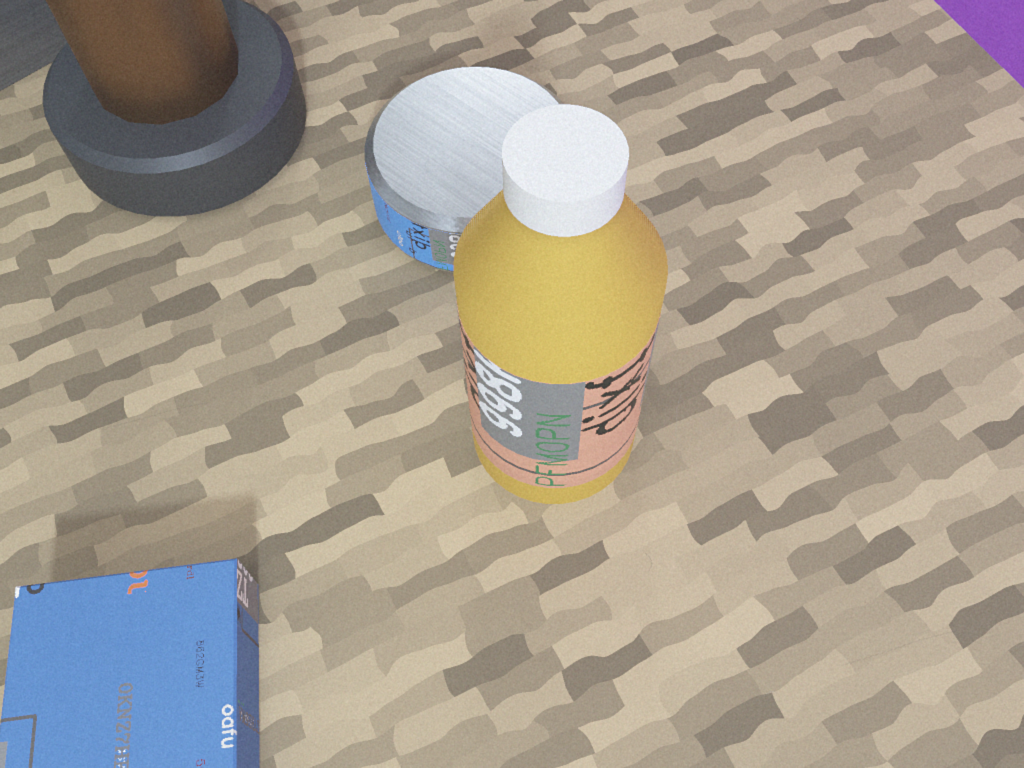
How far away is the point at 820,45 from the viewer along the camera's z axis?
1.501ft

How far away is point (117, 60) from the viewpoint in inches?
14.41

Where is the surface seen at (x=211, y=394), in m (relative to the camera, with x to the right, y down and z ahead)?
(-0.113, 0.004, 0.376)

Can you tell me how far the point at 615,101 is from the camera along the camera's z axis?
44.3cm

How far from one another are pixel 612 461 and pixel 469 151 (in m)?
0.14

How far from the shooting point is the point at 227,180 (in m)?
0.40

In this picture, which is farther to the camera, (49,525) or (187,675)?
(49,525)

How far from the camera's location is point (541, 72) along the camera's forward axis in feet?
1.48

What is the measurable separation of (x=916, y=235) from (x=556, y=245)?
22.4 centimetres

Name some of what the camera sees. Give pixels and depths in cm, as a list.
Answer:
- bottle (558,308): 25.4 cm

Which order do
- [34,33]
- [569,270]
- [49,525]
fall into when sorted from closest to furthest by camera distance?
[569,270] → [49,525] → [34,33]

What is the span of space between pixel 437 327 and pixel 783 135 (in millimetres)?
175

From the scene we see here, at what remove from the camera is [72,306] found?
39.6 cm

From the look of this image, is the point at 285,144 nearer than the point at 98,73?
No

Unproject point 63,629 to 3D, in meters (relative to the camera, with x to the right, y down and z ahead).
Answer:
(-0.137, 0.075, 0.304)

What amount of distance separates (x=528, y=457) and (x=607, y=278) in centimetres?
8.7

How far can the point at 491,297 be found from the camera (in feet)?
0.85

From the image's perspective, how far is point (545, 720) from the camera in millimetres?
317
